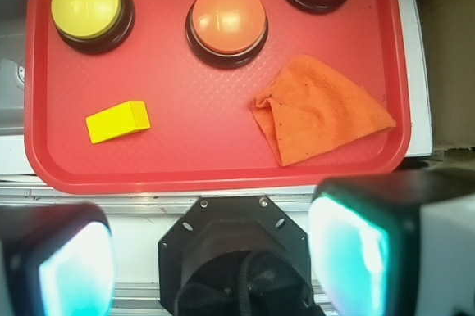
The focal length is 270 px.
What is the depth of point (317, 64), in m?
0.285
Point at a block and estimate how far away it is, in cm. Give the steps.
Position in the image: (116, 121)
Edge pixels: (88, 129), (147, 112)
Apparent size = √((147 − 88)² + (129 − 112)²) = 61 px
True size ≈ 6.4 cm
Distance from the camera = focal length × true size / apparent size = 270 × 6.4 / 61 = 28.3 cm
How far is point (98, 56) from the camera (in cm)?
28.9
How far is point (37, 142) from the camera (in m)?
0.273
